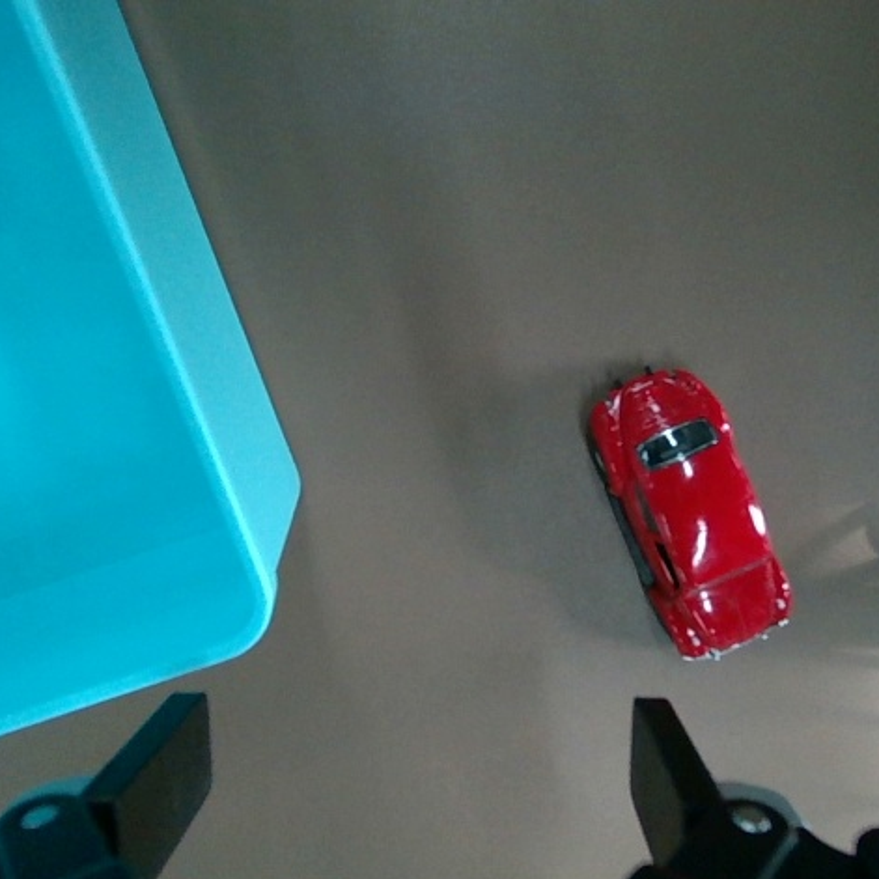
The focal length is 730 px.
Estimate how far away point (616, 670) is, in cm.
28.3
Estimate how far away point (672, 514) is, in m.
0.237
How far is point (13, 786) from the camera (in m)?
0.275
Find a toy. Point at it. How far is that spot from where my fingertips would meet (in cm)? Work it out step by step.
Where the fingertips would meet: pixel (427, 713), depth ~ 16.4 cm
Toy: pixel (663, 446), depth ~ 23.7 cm
Ahead = object depth - fingertip depth = 23.7 - 16.4 = 7.3 cm
Right of the fingertips ~ 7.2 cm
Down from the fingertips ~ -6.1 cm
Straight-line distance = sqrt(ahead**2 + right**2 + down**2) = sqrt(7.3**2 + 7.2**2 + (-6.1)**2) = 11.9 cm
